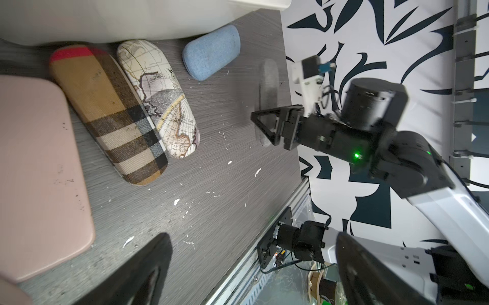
the plaid case located at (111,113) offset from fingertips (cm): left 14.8, up 3.5, forward 11.7
delta to the map-print case located at (158,97) (gripper frame) (cm): left 12.0, up 4.1, forward 16.7
